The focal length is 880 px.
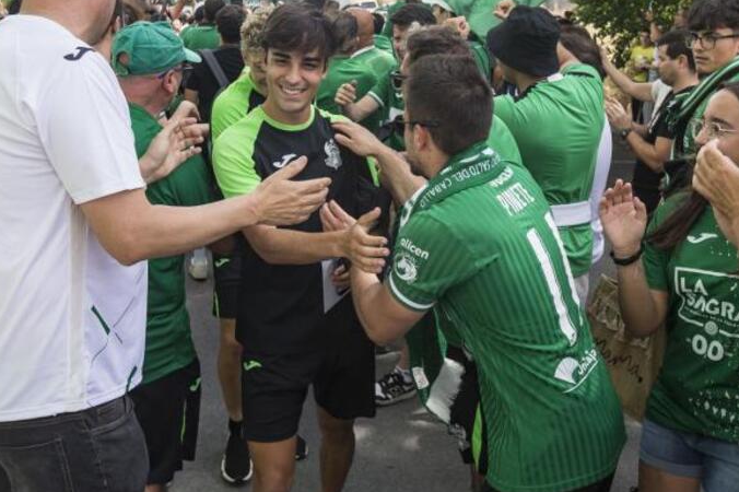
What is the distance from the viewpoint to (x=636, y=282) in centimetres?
256

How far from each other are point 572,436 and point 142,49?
1.99m

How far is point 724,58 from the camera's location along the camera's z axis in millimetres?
4376

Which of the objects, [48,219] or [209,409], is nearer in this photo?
[48,219]

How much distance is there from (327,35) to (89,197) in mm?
1589

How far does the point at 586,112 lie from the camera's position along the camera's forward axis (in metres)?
3.91

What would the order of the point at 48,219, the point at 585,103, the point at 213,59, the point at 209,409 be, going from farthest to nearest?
the point at 213,59 → the point at 209,409 → the point at 585,103 → the point at 48,219

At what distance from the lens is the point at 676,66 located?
5.34 metres

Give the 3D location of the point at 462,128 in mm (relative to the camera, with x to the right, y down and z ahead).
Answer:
(263, -332, 2447)

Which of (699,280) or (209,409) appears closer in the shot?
(699,280)

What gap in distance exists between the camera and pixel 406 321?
2445mm

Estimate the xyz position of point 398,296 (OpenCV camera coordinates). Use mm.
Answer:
(79, 135, 2394)

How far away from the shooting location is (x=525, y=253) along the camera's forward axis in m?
2.33

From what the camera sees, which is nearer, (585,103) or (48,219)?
(48,219)

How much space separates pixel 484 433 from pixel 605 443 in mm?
331

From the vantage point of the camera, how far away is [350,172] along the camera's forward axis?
131 inches

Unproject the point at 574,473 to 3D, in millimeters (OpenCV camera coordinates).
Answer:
(554, 612, 2429)

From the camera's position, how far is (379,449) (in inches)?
179

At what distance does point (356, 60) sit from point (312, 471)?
2763mm

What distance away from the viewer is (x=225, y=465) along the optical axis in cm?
421

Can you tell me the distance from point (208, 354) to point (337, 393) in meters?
2.51

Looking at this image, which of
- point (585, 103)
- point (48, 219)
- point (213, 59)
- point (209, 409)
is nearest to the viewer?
point (48, 219)

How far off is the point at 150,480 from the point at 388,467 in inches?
62.4
